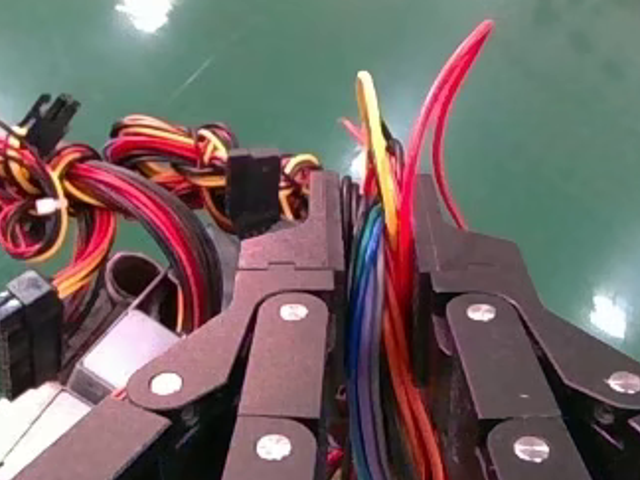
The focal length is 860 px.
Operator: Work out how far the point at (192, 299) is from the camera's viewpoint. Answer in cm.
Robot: 27.6 cm
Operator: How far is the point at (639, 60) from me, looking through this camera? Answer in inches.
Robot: 131.8 in
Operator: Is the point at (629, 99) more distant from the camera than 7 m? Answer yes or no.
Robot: no
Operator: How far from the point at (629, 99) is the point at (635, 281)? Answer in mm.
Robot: 987 mm
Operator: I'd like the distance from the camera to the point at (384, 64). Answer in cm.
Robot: 244.5 cm
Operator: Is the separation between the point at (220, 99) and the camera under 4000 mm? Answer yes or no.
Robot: yes
